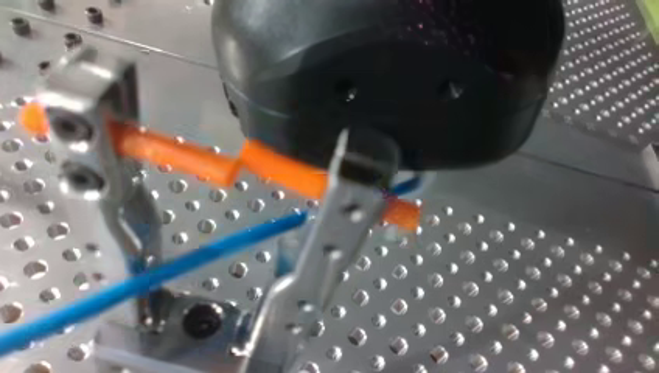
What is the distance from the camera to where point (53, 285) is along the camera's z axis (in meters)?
0.20

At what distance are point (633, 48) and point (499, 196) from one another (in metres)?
0.32

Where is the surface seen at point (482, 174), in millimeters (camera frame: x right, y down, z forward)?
(97, -15, 308)

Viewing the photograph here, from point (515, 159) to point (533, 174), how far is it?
0.053 ft

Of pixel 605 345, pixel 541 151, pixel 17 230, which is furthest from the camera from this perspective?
pixel 541 151

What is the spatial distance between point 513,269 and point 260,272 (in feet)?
0.47

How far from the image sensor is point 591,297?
268 millimetres

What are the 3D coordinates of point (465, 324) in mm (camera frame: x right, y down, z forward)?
(65, 63, 235)

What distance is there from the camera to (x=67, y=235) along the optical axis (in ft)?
0.69

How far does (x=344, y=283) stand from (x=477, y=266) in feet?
0.26

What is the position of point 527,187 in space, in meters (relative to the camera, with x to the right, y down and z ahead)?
(0.128, -0.007, 0.313)

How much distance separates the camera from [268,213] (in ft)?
0.80

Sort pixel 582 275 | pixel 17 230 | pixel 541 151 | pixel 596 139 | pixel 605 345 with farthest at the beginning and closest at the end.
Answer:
pixel 596 139 > pixel 541 151 > pixel 582 275 > pixel 605 345 > pixel 17 230

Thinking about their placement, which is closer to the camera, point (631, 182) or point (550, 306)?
point (550, 306)

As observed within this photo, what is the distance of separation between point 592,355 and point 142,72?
0.971 feet

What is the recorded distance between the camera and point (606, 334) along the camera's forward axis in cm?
25.4

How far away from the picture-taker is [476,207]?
289 millimetres

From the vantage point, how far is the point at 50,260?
201 mm

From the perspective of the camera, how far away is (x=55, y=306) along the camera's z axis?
190mm

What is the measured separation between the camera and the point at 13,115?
0.24m

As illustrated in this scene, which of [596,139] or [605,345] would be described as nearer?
[605,345]

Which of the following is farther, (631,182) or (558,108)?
(558,108)
